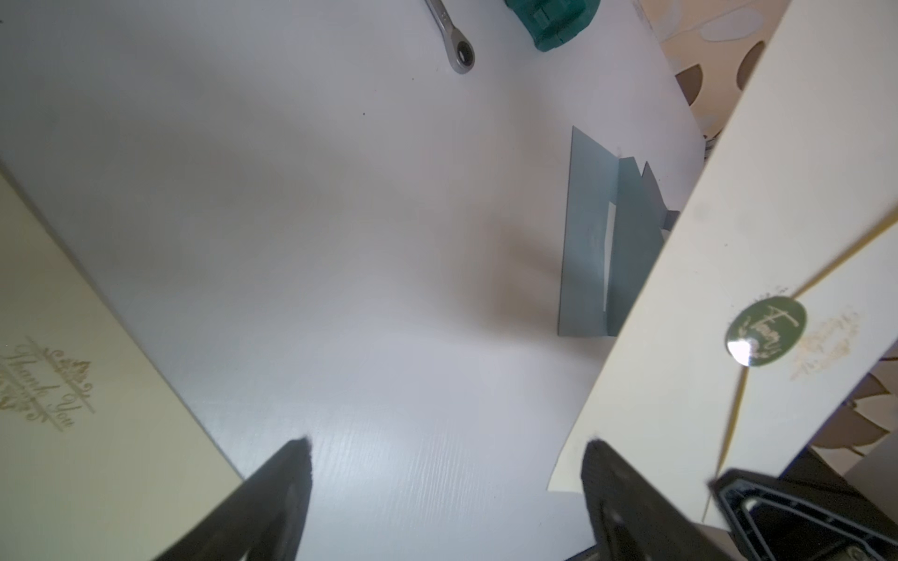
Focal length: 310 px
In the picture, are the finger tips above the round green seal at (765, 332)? No.
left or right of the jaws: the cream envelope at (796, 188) Right, I think.
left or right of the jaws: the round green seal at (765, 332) Right, I think.
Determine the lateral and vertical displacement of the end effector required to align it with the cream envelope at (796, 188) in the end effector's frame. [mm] It's 133 mm right and 64 mm up.
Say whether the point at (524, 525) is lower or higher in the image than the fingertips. The point at (524, 525) is lower in the image.
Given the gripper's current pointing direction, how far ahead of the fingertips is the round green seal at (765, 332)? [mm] About 53 mm.
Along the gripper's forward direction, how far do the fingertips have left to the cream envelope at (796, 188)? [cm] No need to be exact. Approximately 6 cm.
